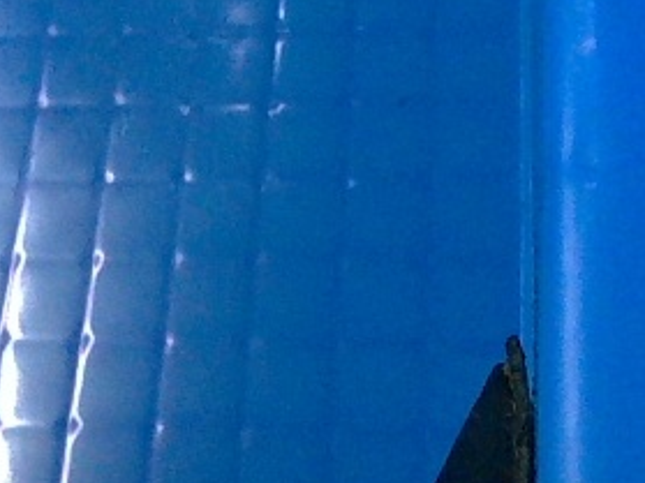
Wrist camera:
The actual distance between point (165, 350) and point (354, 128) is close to 7.1cm.
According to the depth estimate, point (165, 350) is 23.6cm from the camera.
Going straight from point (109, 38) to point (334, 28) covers 6.1cm.
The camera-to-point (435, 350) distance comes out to 22.0cm.
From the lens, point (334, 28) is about 24.4cm away.
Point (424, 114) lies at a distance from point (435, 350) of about 5.9cm.
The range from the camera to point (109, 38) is 25.8cm.
